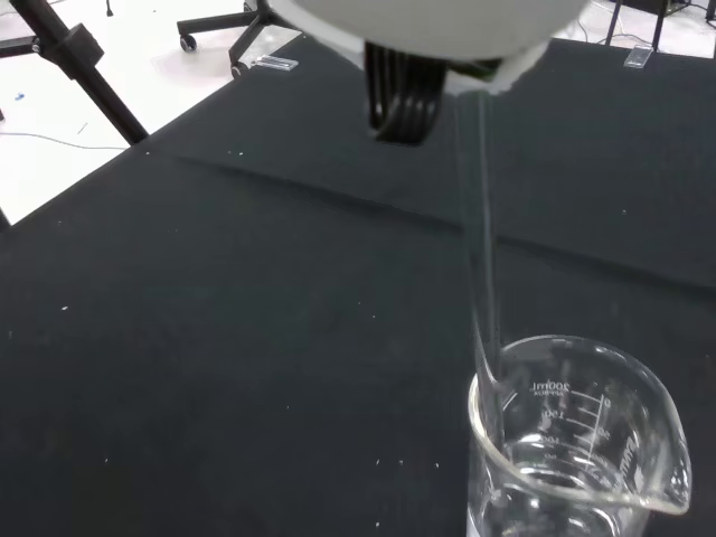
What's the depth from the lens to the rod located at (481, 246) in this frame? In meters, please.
The rod located at (481, 246) sits about 0.440 meters away.
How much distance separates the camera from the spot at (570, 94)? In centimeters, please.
Maybe 60.2 centimeters.
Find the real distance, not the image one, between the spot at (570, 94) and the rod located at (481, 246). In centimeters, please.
That's roughly 23.8 centimeters.
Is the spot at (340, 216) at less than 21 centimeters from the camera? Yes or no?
no
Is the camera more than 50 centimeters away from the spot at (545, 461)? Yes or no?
no
